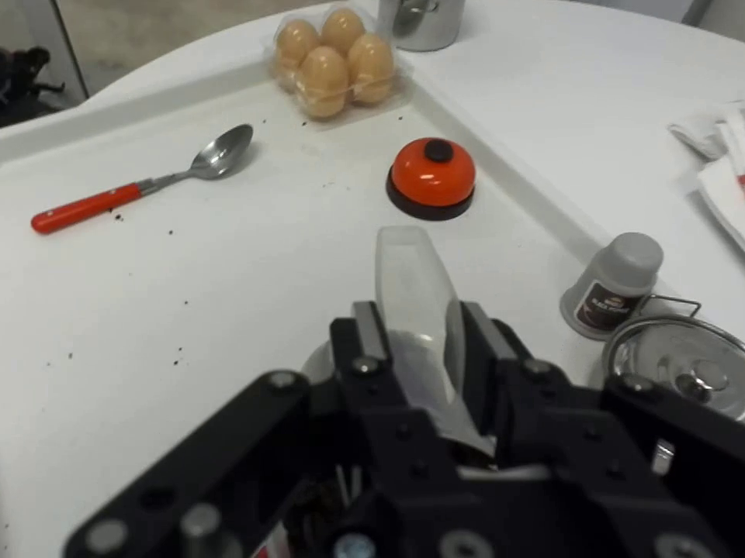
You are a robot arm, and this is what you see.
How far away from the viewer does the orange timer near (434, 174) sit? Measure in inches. It's about 17.0 inches away.
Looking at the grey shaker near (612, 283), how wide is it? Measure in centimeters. That'd be about 4.0 centimeters.
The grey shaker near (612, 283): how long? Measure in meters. Around 0.077 meters, longest side.
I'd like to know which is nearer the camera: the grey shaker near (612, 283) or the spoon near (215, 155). The grey shaker is closer to the camera.
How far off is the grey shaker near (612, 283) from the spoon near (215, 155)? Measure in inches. It's about 12.3 inches.
